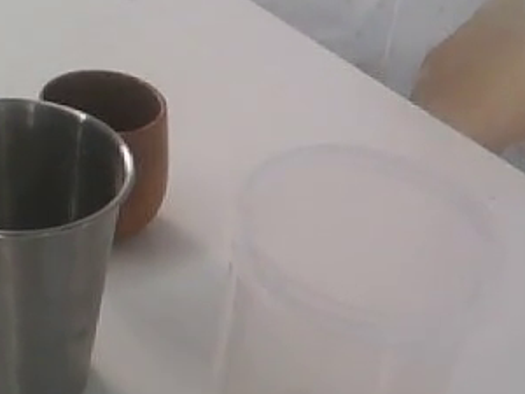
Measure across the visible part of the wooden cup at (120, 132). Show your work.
Physical span ≈ 8.1 cm
Opposite edges: (88, 70), (160, 206)
Apparent span = √((160 - 88)² + (206 - 70)²) = 154 px
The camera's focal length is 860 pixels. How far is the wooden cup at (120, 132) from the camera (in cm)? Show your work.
Distance = focal length × physical span / apparent span = 860 × 8.1 / 154 = 45.2 cm
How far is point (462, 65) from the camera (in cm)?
64.8
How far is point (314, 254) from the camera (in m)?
0.46
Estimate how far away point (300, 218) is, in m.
0.49
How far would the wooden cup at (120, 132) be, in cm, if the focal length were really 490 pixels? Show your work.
Distance = focal length × physical span / apparent span = 490 × 8.1 / 154 = 25.8 cm
